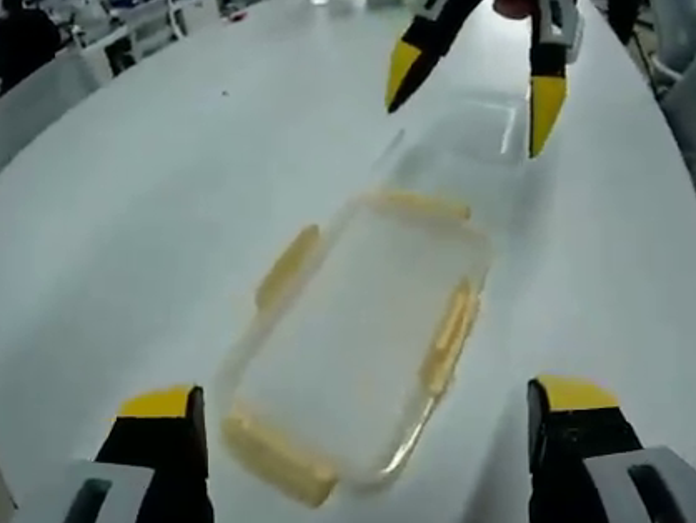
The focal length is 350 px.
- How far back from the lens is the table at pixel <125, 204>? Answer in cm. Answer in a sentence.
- Along the camera's viewing axis, the table at pixel <125, 204> is 31.2 centimetres out.
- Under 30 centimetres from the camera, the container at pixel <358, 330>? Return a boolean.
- true
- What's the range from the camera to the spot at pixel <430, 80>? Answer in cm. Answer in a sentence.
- The spot at pixel <430, 80> is at a depth of 38.2 centimetres.
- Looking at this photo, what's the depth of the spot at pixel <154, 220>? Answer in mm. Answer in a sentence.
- The distance between the lens and the spot at pixel <154, 220> is 287 millimetres.
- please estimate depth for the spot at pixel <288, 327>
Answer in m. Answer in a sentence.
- In this image, the depth of the spot at pixel <288, 327> is roughly 0.205 metres.
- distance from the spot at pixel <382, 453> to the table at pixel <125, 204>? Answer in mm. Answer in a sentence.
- The spot at pixel <382, 453> and the table at pixel <125, 204> sit about 328 millimetres from each other.
